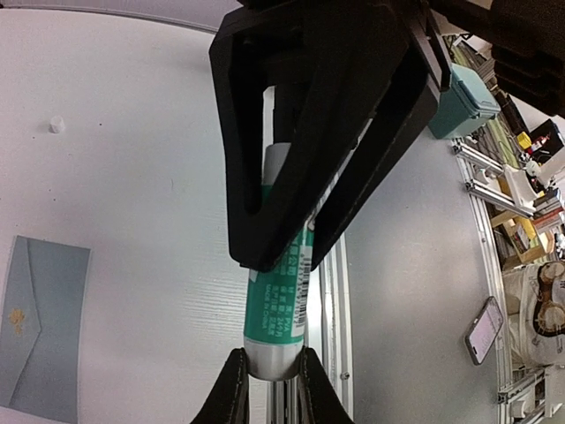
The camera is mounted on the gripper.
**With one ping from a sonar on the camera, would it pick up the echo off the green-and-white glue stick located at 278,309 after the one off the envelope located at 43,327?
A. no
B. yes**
A

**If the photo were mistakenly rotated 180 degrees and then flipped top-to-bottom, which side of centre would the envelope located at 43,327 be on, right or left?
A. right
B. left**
A

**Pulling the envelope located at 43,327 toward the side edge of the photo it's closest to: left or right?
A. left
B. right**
A

